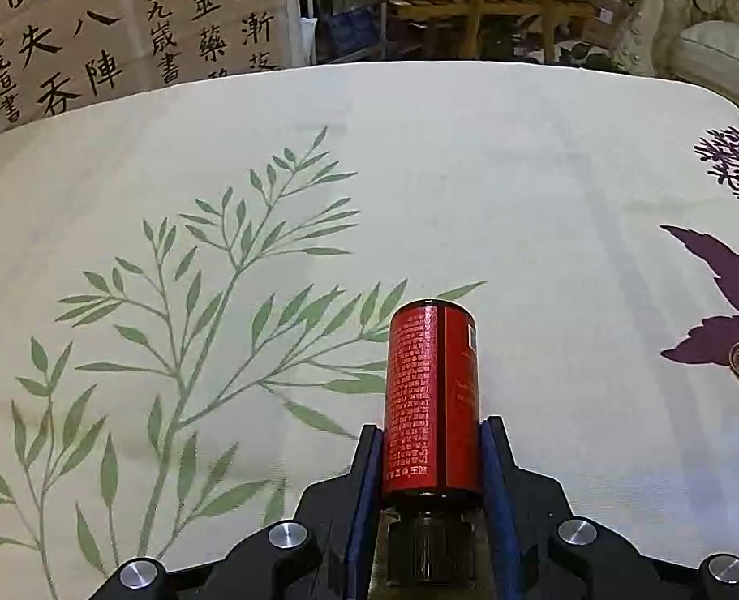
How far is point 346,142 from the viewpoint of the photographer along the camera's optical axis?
0.265 meters

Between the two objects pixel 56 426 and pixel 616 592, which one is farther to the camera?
pixel 56 426

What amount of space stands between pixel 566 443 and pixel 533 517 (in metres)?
0.062

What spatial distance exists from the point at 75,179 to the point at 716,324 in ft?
1.158

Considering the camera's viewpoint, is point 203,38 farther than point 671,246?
Yes

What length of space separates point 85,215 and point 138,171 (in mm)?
43

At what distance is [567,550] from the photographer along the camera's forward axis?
68mm

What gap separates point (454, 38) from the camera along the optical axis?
1111 millimetres

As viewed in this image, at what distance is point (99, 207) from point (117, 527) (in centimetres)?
18.2

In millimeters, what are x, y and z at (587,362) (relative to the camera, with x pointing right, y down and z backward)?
(73, 21, -155)

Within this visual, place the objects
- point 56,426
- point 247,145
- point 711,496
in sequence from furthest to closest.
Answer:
point 247,145, point 56,426, point 711,496

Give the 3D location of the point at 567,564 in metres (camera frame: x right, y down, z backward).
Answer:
(0.031, 0.043, -0.068)

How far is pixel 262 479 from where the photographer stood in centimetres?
13.5

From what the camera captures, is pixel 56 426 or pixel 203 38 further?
pixel 203 38

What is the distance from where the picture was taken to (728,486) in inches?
4.55

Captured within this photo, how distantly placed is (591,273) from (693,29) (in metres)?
1.504

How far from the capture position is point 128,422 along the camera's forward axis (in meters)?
0.150

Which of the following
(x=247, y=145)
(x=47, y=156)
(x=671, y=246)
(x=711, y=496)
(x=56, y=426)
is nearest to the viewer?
(x=711, y=496)

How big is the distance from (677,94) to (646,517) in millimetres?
340

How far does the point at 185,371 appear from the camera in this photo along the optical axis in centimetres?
16.4

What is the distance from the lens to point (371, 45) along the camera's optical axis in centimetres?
131.9

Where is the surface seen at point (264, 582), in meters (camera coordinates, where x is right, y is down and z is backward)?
(-0.017, 0.043, -0.066)

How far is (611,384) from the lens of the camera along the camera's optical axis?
147 millimetres
